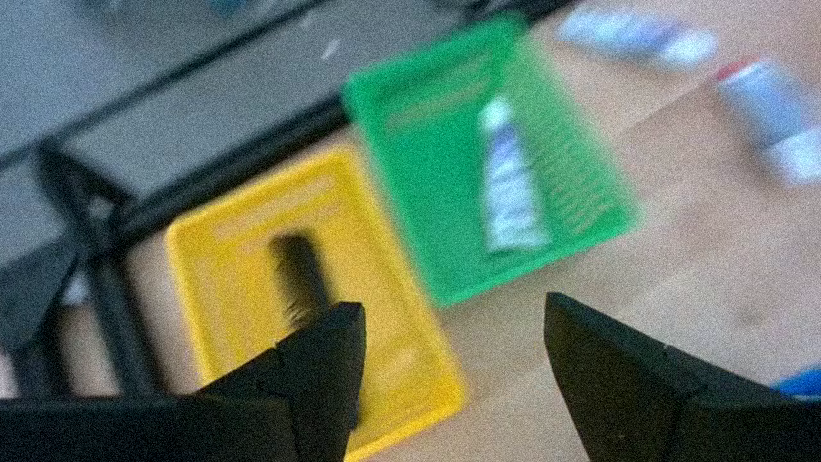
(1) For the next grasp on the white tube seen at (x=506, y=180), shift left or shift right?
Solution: right
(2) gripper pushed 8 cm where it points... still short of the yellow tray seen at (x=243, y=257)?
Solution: yep
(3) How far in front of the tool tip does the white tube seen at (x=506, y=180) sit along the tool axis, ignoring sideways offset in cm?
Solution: 16.1 cm
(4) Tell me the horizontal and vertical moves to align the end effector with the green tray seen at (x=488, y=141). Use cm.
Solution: right: 3.8 cm, up: 2.0 cm
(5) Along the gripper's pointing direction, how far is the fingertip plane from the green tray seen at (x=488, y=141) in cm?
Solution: 18.1 cm
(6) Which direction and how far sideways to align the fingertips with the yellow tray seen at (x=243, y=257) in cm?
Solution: left: 12.2 cm
